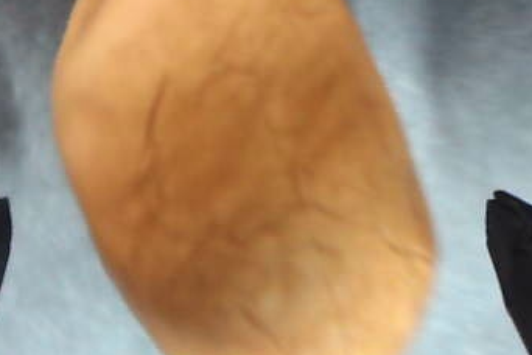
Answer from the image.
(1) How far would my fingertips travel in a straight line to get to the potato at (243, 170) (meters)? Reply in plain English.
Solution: The distance separating the potato at (243, 170) from the fingertips is 0.026 meters.
